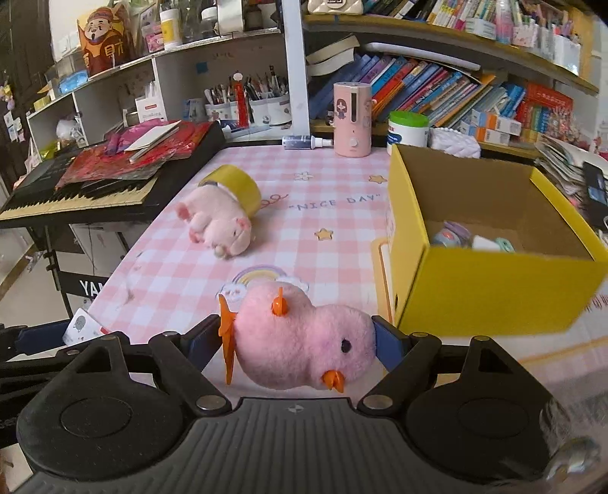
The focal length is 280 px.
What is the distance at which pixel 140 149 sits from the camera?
0.588m

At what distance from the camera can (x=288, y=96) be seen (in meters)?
0.764

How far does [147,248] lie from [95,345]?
0.368m

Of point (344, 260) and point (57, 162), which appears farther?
point (57, 162)

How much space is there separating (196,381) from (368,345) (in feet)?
0.243

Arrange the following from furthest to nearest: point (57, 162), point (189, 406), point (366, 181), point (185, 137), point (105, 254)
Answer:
point (105, 254)
point (57, 162)
point (185, 137)
point (366, 181)
point (189, 406)

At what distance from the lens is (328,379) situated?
0.343 feet

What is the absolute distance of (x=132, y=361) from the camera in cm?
7.6

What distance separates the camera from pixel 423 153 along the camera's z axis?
33.6 centimetres

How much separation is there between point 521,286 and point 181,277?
1.238 feet

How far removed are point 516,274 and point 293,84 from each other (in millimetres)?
602

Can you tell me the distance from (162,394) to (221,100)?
3.056ft

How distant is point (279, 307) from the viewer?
0.360 feet

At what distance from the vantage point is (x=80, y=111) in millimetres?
728

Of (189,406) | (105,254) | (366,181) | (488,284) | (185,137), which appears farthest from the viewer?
(105,254)

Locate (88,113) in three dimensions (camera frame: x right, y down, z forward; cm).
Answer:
(-76.6, -52.4, 76.6)

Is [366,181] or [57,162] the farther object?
[57,162]

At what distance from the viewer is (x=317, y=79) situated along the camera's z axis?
636mm

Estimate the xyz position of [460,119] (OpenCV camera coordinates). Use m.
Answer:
(0.460, -0.365, 0.619)

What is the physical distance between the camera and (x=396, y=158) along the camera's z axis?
1.044 ft

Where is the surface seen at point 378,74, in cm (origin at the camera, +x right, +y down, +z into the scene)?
(21.8, -45.6, 60.0)

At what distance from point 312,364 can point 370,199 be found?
394 mm

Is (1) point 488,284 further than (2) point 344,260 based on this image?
No
